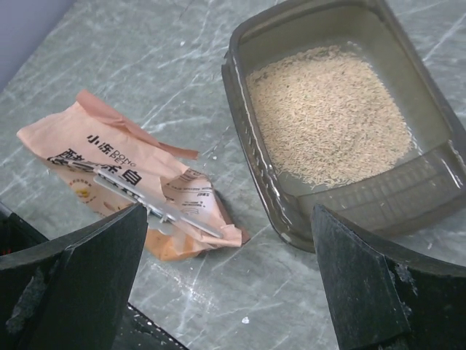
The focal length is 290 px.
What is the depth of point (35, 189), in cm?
51.7
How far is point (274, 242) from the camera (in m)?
0.411
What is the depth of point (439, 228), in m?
0.377
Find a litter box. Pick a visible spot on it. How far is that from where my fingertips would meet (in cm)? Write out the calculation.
Where the fingertips would meet: at (228, 209), depth ≈ 14.9 cm
Litter box: at (400, 200), depth ≈ 32.2 cm
Forward = object depth - fingertip depth = 32.2 - 14.9 = 17.3 cm
Right of the fingertips ≈ 18.9 cm
Down from the fingertips ≈ 1.3 cm
Distance = √(forward² + right² + down²) = √(17.3² + 18.9² + 1.3²) = 25.7 cm
